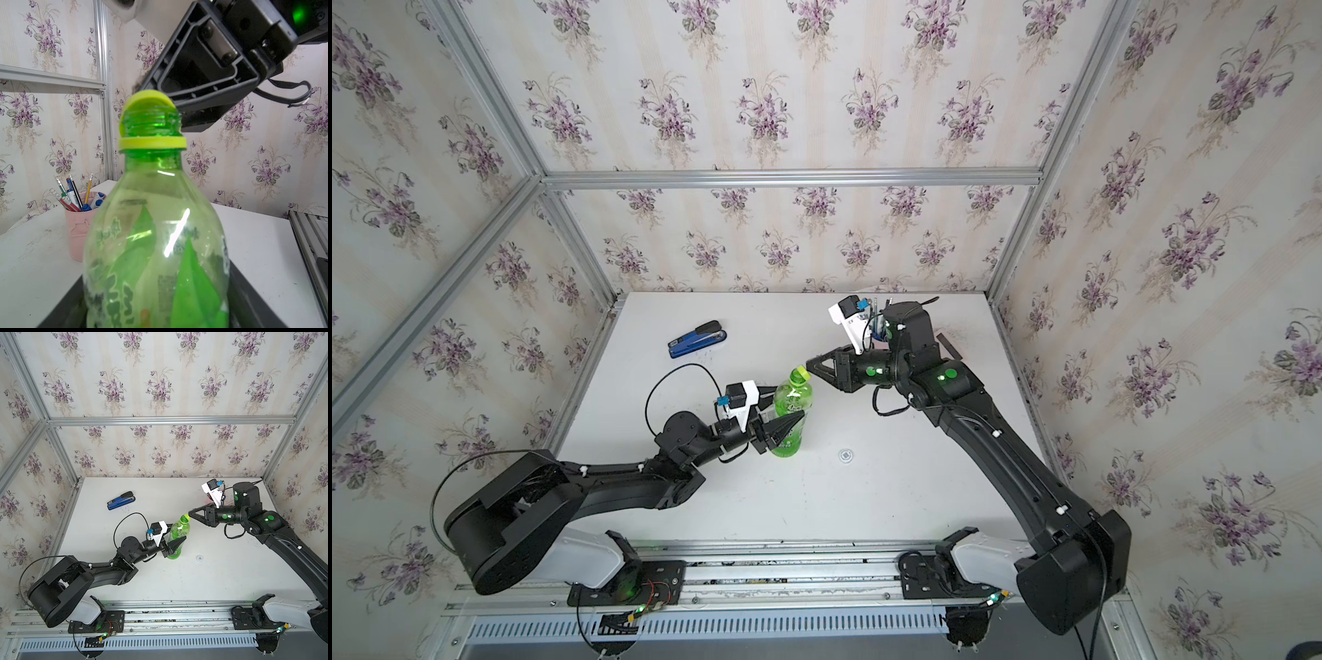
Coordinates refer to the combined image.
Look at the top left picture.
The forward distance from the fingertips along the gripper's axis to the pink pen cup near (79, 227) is 21.7 centimetres.
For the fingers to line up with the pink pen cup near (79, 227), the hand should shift 17.0 centimetres left.
